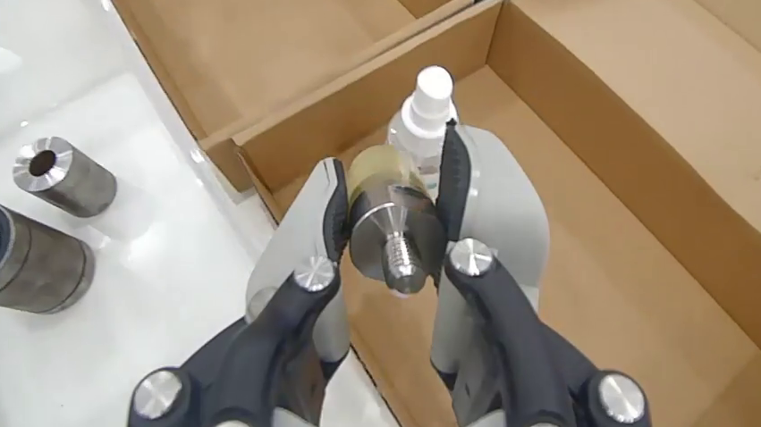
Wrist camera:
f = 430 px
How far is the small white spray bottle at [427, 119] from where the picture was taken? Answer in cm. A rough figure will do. 19 centimetres
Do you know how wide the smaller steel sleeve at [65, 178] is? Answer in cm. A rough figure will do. 4 centimetres
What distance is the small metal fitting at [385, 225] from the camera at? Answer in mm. 109 millimetres
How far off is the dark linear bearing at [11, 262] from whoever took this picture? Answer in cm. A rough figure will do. 21 centimetres
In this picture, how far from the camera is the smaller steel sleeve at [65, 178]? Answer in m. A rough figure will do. 0.26 metres
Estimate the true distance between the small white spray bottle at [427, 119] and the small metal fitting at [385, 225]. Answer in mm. 87 millimetres
